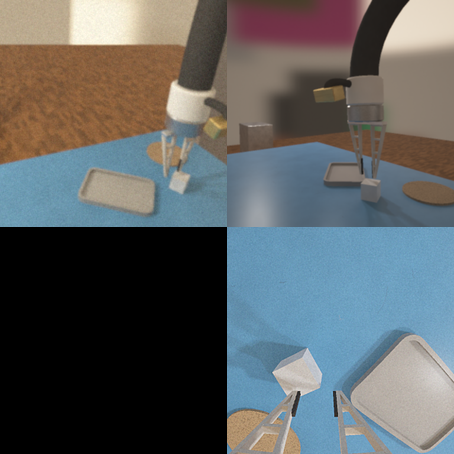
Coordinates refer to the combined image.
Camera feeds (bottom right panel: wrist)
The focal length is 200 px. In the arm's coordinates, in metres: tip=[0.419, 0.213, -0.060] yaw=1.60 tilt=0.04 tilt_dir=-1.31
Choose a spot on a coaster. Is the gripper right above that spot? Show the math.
Coaster: pixel (248, 422)
Spot straight below the gripper: (319, 376)
Error right in the picture ≈ -0.086 m
Error up in the picture ≈ -0.060 m
Picture right, in the arm's axes = (cos(yaw), sin(yaw)) = (cos(1.60), sin(1.60)) = (-0.029, 1.000)
Picture up, in the arm's axes = (-sin(yaw), cos(yaw)) = (-1.000, -0.029)
Move = error right * picture right + error up * picture up = -0.086 * (-0.029, 1.000) + (-0.060) * (-1.000, -0.029) = (0.062, -0.084) m
Target = tip + move = (0.419, 0.213) + (0.062, -0.084) = (0.481, 0.129) m
Distance to move = sqrt(0.062^2 + (-0.084)^2) = 0.104 m
Lined up (within 0.02 m)? 0.104 >= 0.02, so no
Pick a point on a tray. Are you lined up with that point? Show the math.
Tray: pixel (412, 394)
Spot straight below the gripper: (319, 376)
Error right in the picture ≈ 0.096 m
Error up in the picture ≈ -0.021 m
Picture right, in the arm's axes = (cos(yaw), sin(yaw)) = (cos(1.60), sin(1.60)) = (-0.029, 1.000)
Picture up, in the arm's axes = (-sin(yaw), cos(yaw)) = (-1.000, -0.029)
Move = error right * picture right + error up * picture up = 0.096 * (-0.029, 1.000) + (-0.021) * (-1.000, -0.029) = (0.018, 0.097) m
Target = tip + move = (0.419, 0.213) + (0.018, 0.097) = (0.437, 0.310) m
Distance to move = sqrt(0.018^2 + 0.097^2) = 0.099 m
Lined up (within 0.02 m)? 0.099 >= 0.02, so no
